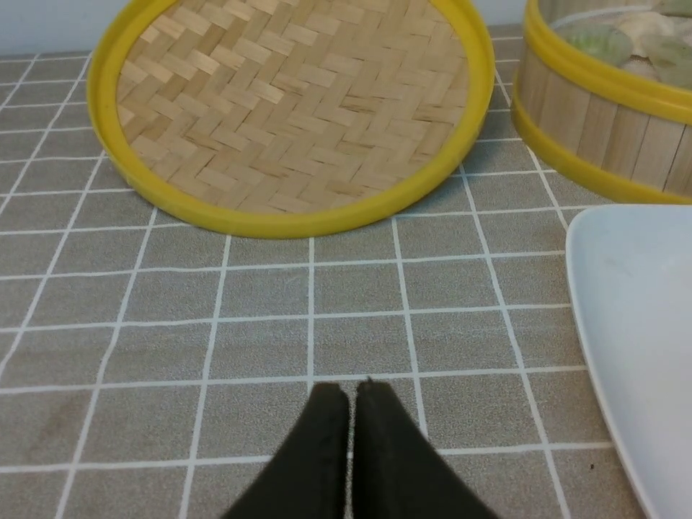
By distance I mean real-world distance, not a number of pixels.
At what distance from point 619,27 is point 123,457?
1.339ft

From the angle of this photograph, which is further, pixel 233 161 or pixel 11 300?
pixel 233 161

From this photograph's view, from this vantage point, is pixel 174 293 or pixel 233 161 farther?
pixel 233 161

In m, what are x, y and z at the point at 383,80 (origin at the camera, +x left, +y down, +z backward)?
(-0.025, -0.119, -0.435)

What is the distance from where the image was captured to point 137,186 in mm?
366

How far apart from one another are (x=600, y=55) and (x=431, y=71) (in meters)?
0.11

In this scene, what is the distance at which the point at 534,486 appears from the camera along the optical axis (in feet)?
0.81

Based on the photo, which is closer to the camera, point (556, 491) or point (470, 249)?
point (556, 491)

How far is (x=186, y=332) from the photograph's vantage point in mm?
310

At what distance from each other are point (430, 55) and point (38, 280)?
0.28 m

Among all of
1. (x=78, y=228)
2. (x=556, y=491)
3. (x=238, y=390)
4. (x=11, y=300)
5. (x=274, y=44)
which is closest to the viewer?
(x=556, y=491)

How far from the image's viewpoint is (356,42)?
449mm

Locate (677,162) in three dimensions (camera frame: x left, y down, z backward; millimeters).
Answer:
(-173, -51, -346)

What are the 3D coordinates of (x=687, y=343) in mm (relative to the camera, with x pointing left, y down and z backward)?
(-151, 37, -291)

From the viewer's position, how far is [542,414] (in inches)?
10.68

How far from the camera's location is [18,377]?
0.29 meters

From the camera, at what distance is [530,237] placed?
14.14 inches

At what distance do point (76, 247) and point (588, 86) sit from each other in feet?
0.97

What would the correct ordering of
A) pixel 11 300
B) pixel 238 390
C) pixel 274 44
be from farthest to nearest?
pixel 274 44 → pixel 11 300 → pixel 238 390

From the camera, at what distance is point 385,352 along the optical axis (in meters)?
0.30

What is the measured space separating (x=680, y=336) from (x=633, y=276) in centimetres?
3.9

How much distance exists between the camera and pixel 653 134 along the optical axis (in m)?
0.34

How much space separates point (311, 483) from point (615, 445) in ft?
0.62
